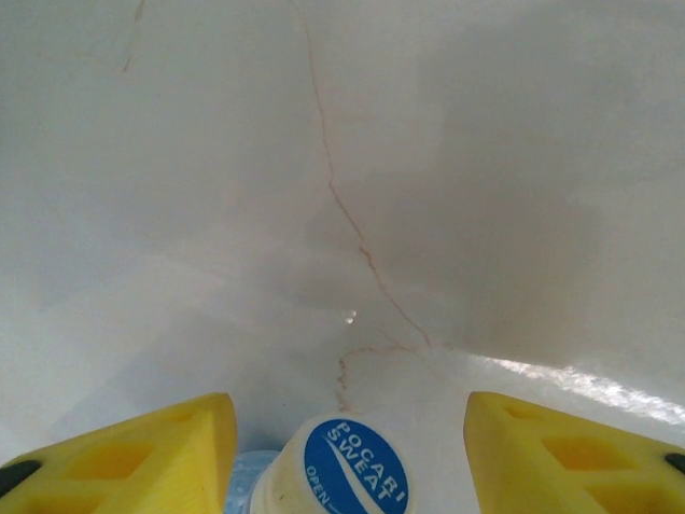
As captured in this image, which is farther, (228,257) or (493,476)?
(228,257)

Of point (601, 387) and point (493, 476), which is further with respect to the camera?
point (601, 387)

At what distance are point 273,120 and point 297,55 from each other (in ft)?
0.05

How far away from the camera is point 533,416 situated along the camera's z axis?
7.7 centimetres

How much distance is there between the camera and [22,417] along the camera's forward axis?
0.17 meters

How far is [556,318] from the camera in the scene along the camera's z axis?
0.10 meters

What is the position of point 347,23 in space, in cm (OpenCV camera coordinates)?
(0.1, -4.8, 8.7)

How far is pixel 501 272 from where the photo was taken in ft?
0.32

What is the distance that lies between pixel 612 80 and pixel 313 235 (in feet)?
0.23

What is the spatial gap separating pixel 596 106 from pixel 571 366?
0.06 meters

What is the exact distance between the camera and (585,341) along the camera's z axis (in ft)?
0.32

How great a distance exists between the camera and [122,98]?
0.11 metres

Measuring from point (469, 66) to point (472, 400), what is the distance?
0.223ft

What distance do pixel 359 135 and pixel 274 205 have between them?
2.8cm

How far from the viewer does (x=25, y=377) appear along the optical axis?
0.539ft

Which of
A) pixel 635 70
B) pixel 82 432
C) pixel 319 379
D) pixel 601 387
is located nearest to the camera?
pixel 635 70

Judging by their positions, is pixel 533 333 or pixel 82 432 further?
pixel 82 432

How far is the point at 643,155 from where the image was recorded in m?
0.08

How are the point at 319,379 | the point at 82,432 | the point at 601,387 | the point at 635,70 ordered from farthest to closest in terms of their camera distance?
the point at 82,432
the point at 319,379
the point at 601,387
the point at 635,70

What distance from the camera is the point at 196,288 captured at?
12.3 cm

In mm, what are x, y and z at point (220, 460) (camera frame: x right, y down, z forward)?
(-25, 41, 85)

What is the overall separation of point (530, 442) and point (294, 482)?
0.04m

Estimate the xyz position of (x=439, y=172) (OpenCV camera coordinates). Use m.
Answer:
(0.021, -0.018, 0.092)
